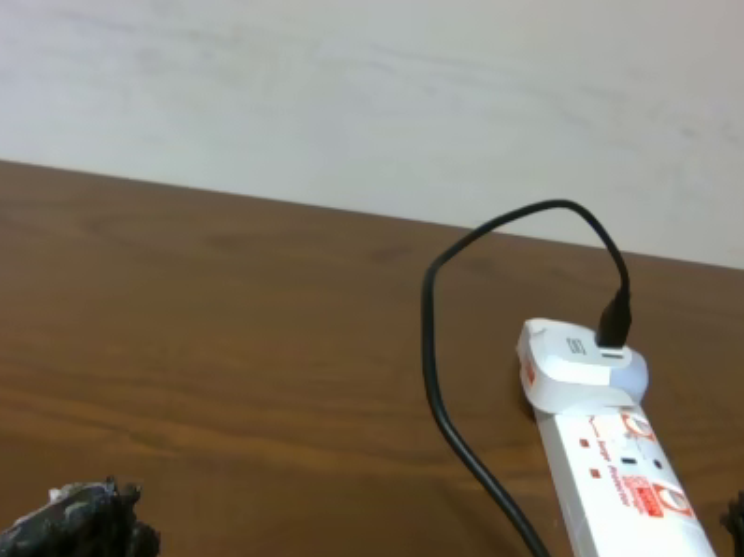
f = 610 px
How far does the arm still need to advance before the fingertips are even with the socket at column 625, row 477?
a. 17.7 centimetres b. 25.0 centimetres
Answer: a. 17.7 centimetres
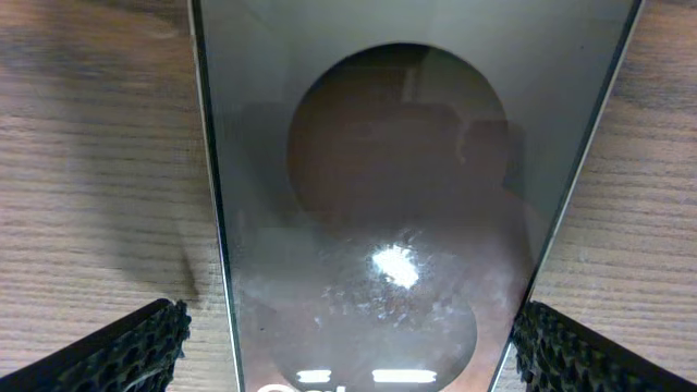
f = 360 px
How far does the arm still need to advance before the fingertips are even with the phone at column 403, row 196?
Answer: 0.8 centimetres
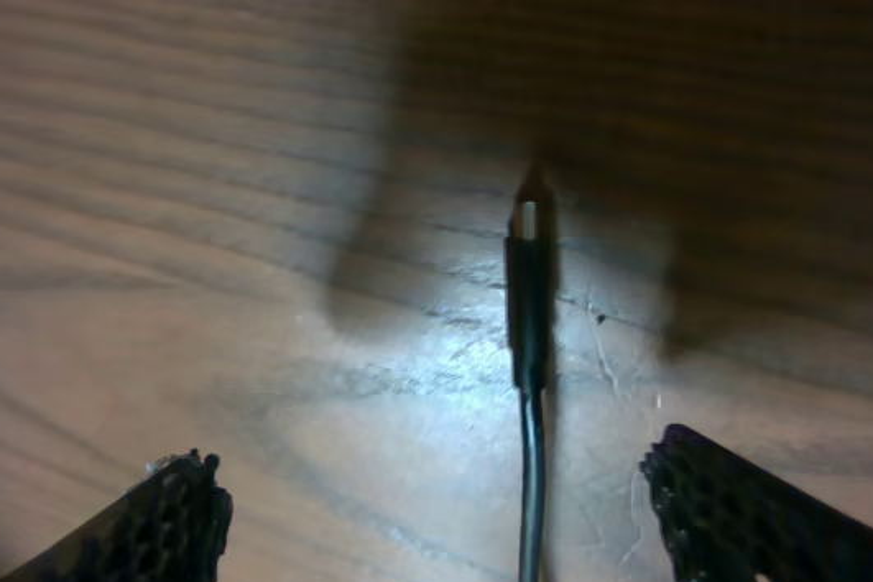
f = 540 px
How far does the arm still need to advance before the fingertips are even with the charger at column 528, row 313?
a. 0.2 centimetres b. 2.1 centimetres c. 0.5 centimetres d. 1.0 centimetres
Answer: b. 2.1 centimetres
